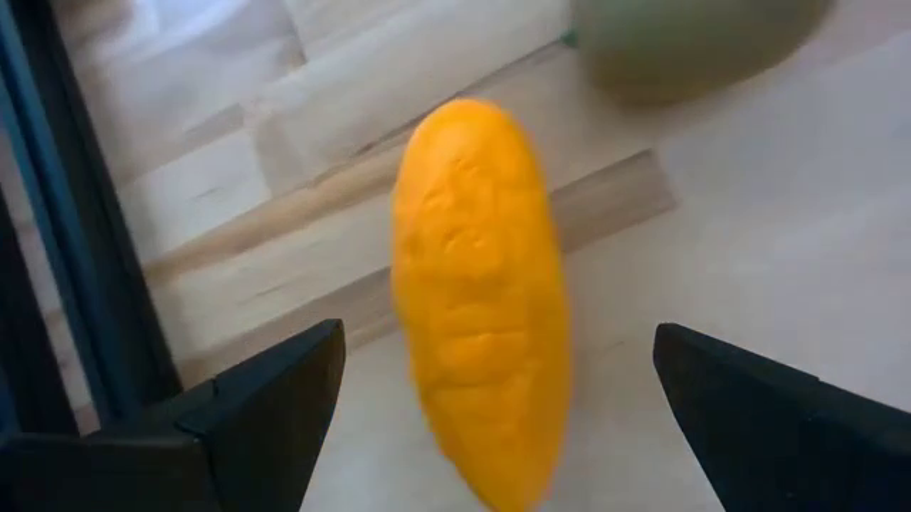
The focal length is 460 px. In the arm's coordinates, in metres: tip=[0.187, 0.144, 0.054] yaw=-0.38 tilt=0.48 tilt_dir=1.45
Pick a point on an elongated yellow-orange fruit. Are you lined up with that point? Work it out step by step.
Elongated yellow-orange fruit: pixel (476, 251)
Going straight down, the gripper lands at: (502, 339)
Gap right in the image ≈ -0.006 m
Gap up in the image ≈ 0.021 m
Image right, in the arm's axes = (cos(yaw), sin(yaw)) = (cos(-0.38), sin(-0.38)) = (0.929, -0.371)
Image up, in the arm's axes = (-sin(yaw), cos(yaw)) = (0.371, 0.929)
Move = gap right × image right + gap up × image up = -0.006 × (0.929, -0.371) + 0.021 × (0.371, 0.929) = (0.002, 0.022) m
Target = tip + move = (0.187, 0.144) + (0.002, 0.022) = (0.189, 0.166) m
Length of the move = √(0.002² + 0.022²) = 0.022 m
Lined up (within 0.02 m)? 0.022 ≥ 0.02, so no
